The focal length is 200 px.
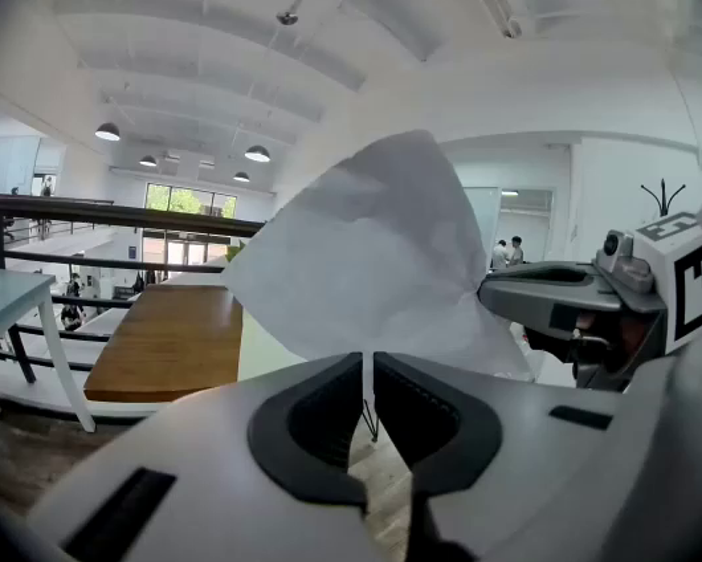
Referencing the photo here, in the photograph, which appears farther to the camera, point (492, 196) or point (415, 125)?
point (492, 196)

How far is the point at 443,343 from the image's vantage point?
145 mm

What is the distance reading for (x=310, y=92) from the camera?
9.209 feet

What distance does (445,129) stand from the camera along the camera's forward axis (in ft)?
5.517

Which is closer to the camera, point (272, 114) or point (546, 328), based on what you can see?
point (546, 328)

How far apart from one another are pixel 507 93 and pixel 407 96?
1401 millimetres

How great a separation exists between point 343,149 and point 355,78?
130.2 centimetres

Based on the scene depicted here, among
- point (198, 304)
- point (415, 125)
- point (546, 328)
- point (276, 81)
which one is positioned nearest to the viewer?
point (546, 328)

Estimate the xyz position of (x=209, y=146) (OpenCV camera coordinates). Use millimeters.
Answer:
(-3830, -3427, 4048)

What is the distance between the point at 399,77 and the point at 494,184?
7.777 feet

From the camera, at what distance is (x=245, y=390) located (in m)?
0.071

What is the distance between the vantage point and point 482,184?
289.8 cm

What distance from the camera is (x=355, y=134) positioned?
285.3cm

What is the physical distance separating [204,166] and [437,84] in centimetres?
593.9

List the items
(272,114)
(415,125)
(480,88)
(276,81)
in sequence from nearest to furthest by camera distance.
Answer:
(480,88) < (415,125) < (276,81) < (272,114)

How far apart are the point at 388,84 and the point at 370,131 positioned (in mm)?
818

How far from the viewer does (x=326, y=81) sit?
253.6 centimetres

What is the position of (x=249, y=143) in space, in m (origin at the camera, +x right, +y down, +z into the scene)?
(-2.717, -3.482, 4.244)

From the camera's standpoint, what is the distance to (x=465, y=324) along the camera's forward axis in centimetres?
13.9

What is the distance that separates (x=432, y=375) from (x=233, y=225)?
3.134ft

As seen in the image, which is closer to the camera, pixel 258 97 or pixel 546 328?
pixel 546 328

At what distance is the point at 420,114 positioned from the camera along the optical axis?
188.7 centimetres

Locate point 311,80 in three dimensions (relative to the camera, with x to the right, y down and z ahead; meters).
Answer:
(-0.769, -3.468, 2.493)
